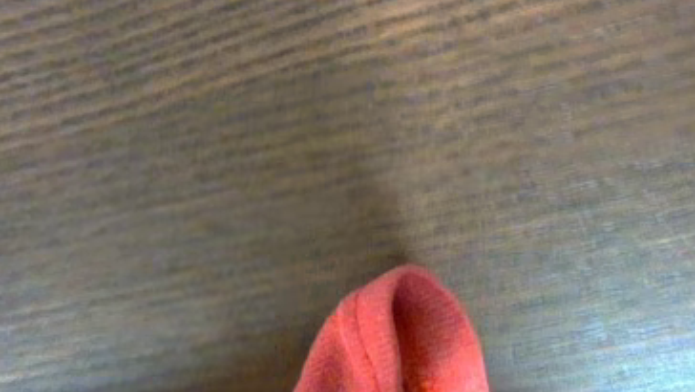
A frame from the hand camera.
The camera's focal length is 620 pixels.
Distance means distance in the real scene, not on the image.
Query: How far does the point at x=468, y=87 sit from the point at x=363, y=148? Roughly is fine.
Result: around 21 millimetres
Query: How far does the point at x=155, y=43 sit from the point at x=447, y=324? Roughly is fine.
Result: around 71 millimetres
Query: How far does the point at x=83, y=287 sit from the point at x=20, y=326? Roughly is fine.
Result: around 15 millimetres
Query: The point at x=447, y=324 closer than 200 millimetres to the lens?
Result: yes
